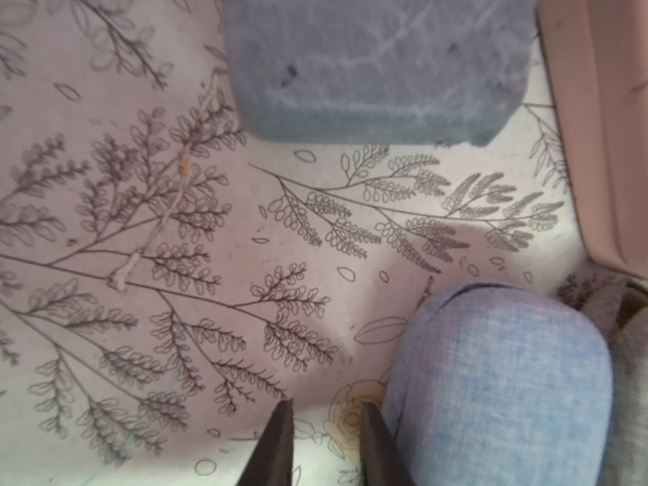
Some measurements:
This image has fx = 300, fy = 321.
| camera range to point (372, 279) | 10 cm. |
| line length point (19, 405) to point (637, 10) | 19 cm. |
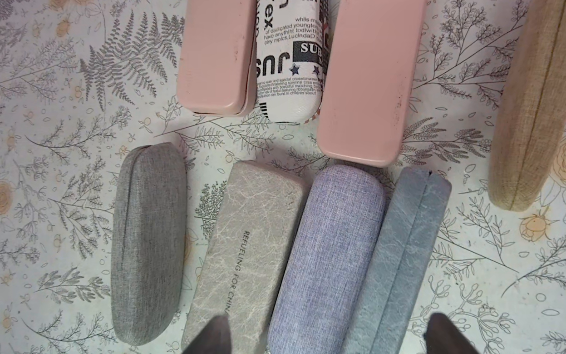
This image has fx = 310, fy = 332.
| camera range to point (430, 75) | 24 cm. |
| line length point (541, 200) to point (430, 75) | 12 cm. |
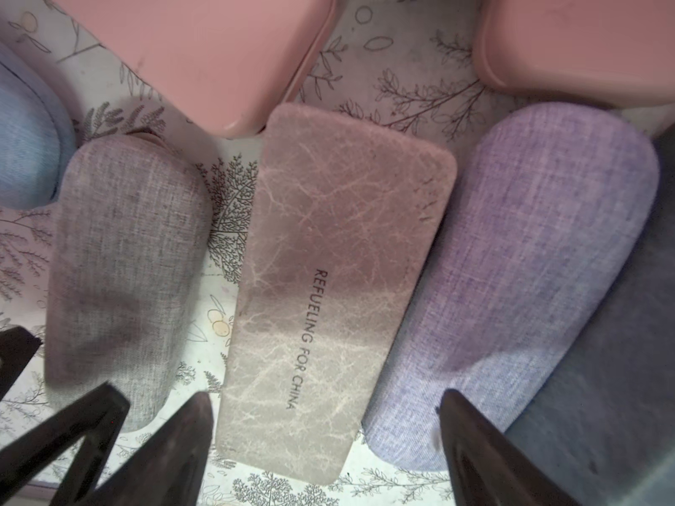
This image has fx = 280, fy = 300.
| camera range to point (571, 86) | 10 cm. |
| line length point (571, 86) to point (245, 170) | 13 cm. |
